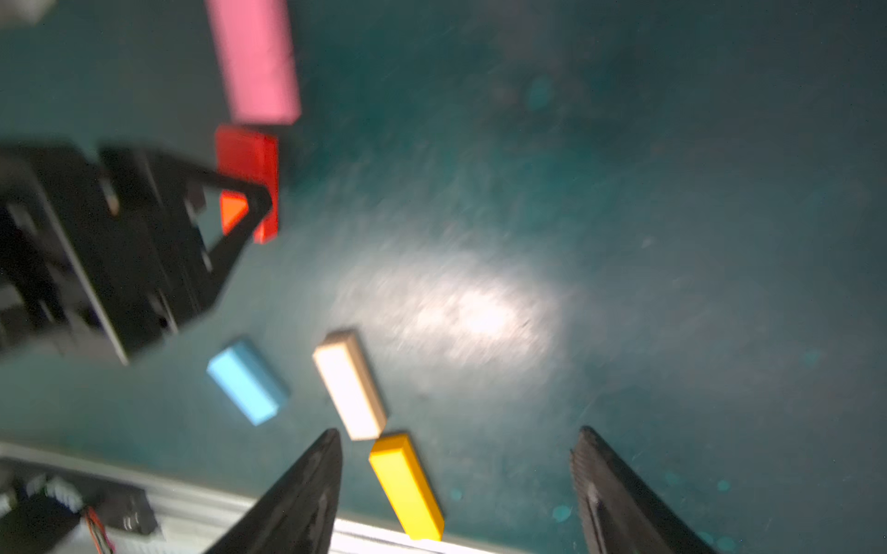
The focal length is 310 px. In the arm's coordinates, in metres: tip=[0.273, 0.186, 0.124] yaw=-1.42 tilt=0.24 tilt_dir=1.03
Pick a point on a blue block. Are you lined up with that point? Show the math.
Blue block: at (238, 372)
Spot straight below the gripper: (482, 299)
Error right in the image ≈ -0.185 m
Error up in the image ≈ -0.066 m
Image right, in the arm's axes = (cos(yaw), sin(yaw)) = (cos(-1.42), sin(-1.42)) = (0.150, -0.989)
Image up, in the arm's axes = (-sin(yaw), cos(yaw)) = (0.989, 0.150)
Move = error right · image right + error up · image up = -0.185 · (0.150, -0.989) + (-0.066) · (0.989, 0.150) = (-0.093, 0.173) m
New position = tip + move = (0.273, 0.186) + (-0.093, 0.173) = (0.180, 0.359) m
Length of the move = √((-0.093)² + 0.173²) = 0.196 m
Lined up (within 0.02 m)? 0.196 ≥ 0.02, so no
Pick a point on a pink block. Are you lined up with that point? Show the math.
Pink block: at (251, 24)
Spot straight below the gripper: (482, 299)
Error right in the image ≈ -0.120 m
Error up in the image ≈ 0.141 m
Image right, in the arm's axes = (cos(yaw), sin(yaw)) = (cos(-1.42), sin(-1.42)) = (0.150, -0.989)
Image up, in the arm's axes = (-sin(yaw), cos(yaw)) = (0.989, 0.150)
Move = error right · image right + error up · image up = -0.120 · (0.150, -0.989) + 0.141 · (0.989, 0.150) = (0.121, 0.140) m
New position = tip + move = (0.273, 0.186) + (0.121, 0.140) = (0.394, 0.326) m
Length of the move = √(0.121² + 0.140²) = 0.185 m
Lined up (within 0.02 m)? 0.185 ≥ 0.02, so no
